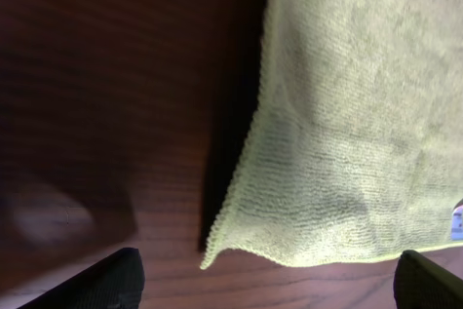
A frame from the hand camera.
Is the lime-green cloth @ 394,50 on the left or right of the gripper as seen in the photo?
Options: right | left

right

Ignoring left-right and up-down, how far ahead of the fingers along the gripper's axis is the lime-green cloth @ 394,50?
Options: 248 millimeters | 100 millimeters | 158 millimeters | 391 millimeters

100 millimeters

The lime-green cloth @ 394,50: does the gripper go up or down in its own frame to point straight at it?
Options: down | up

up

